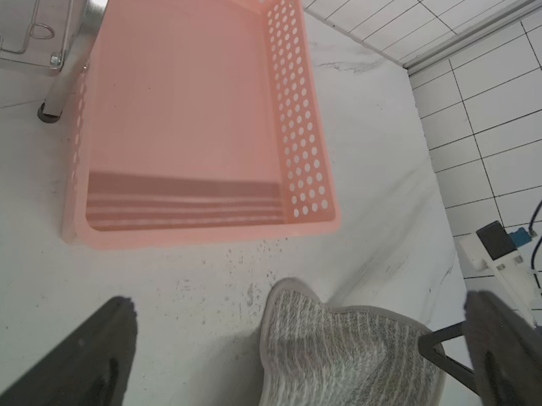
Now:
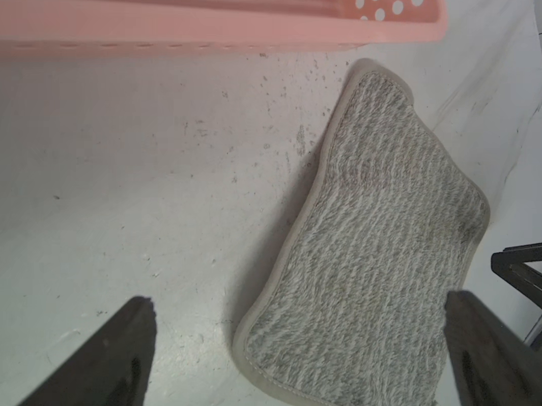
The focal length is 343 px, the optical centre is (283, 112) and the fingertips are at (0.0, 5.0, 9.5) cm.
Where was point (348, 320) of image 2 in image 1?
out of view
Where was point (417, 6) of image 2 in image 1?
[324, 208]
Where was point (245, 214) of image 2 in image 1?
[208, 349]
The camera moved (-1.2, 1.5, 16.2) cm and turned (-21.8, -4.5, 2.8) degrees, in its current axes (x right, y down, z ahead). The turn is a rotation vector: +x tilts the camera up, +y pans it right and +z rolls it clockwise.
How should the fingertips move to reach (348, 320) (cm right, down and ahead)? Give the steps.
In image 1: out of view, so can't triangulate
Depth by eye: about 25.1 cm
Right of the camera: about 4.7 cm
Down from the camera: about 14.3 cm
Offset = (right, down, depth) - fingertips = (4.7, 14.3, 25.1) - (0.0, 5.0, 9.5) = (4.7, 9.3, 15.6) cm
If I closed now, would that point be between the fingertips? no
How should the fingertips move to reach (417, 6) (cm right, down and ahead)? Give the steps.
In image 1: (324, 208)
Lens distortion: small, but non-square pixels can throw off triangulation
Depth by eye: about 22.9 cm
Right of the camera: about 8.9 cm
Down from the camera: about -6.6 cm
Offset = (right, down, depth) - fingertips = (8.9, -6.6, 22.9) - (0.0, 5.0, 9.5) = (8.9, -11.6, 13.4) cm
If I closed now, would that point be between the fingertips? no
